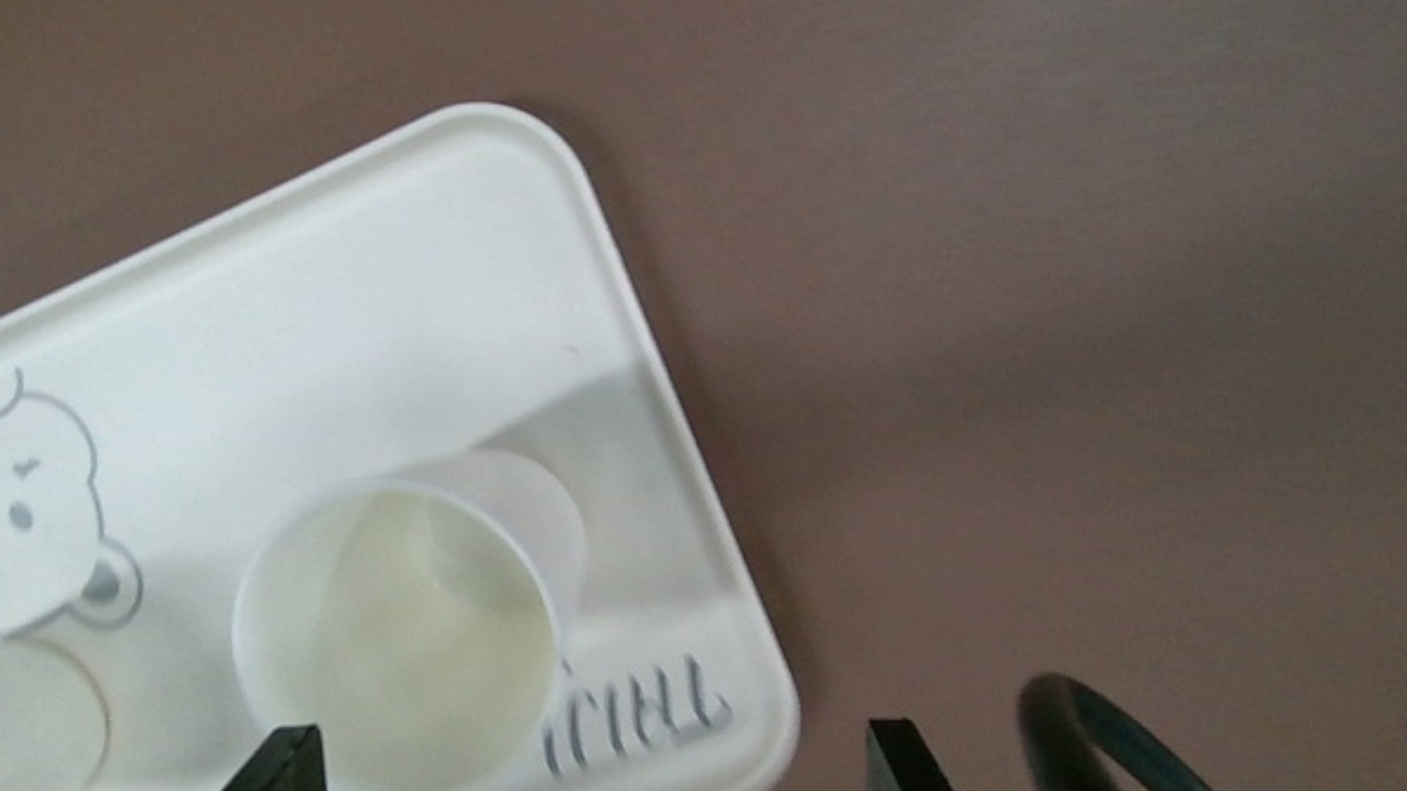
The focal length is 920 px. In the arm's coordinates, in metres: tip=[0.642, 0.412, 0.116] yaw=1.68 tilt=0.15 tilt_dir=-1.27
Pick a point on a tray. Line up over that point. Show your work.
Tray: at (420, 301)
Spot straight below the gripper: (671, 544)
Offset right in the picture: about -0.074 m
Offset up in the picture: about 0.074 m
Picture right, in the arm's axes = (cos(yaw), sin(yaw)) = (cos(1.68), sin(1.68)) = (-0.109, 0.994)
Picture up, in the arm's axes = (-sin(yaw), cos(yaw)) = (-0.994, -0.109)
Move = offset right * picture right + offset up * picture up = -0.074 * (-0.109, 0.994) + 0.074 * (-0.994, -0.109) = (-0.065, -0.082) m
New position = tip + move = (0.642, 0.412) + (-0.065, -0.082) = (0.577, 0.330) m
Distance to move = sqrt((-0.065)^2 + (-0.082)^2) = 0.105 m
Lined up already (within 0.02 m)? 0.105 >= 0.02, so no
